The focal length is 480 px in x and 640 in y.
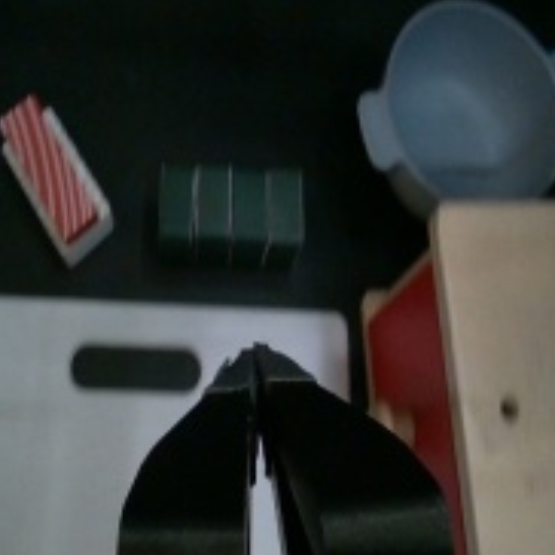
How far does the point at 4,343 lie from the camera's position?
31.8cm

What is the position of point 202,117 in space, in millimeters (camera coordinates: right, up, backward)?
(-62, 98, -393)

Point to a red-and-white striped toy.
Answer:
[56,169]

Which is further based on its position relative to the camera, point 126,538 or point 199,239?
point 199,239

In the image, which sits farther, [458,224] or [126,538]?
[458,224]

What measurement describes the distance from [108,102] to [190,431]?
34.5 centimetres

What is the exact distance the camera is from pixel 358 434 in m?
0.091

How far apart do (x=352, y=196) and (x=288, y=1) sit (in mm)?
154

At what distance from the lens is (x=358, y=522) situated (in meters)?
0.071

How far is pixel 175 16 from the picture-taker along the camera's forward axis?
1.380 ft

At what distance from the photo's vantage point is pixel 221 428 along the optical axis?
0.307 ft

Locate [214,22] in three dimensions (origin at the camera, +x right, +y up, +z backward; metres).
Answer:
(-0.056, 0.167, -0.424)

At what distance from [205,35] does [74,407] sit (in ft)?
0.852

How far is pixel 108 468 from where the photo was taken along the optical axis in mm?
301

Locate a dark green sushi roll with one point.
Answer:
[233,211]

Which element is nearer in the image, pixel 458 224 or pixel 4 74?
pixel 458 224

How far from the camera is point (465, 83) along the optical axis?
0.427 m

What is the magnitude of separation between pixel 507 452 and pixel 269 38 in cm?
31.3

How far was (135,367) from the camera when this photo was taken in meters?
0.324
